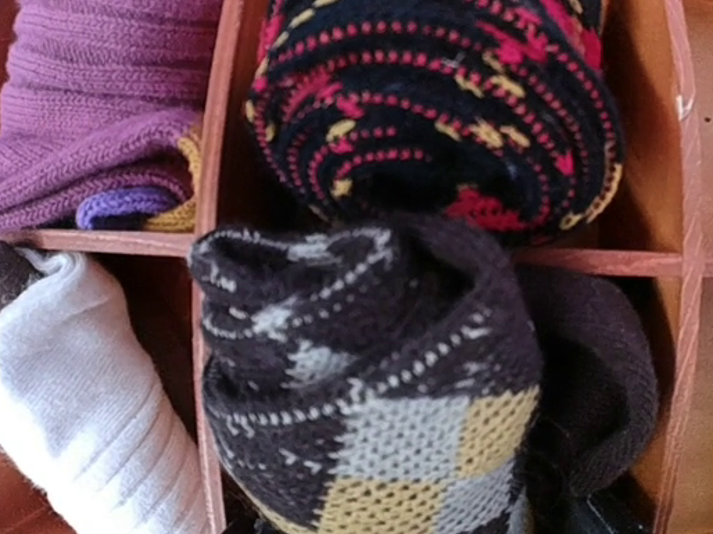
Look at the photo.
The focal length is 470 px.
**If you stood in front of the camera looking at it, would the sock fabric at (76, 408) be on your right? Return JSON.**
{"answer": "yes"}

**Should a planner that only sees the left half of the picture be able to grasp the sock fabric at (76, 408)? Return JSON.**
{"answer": "yes"}

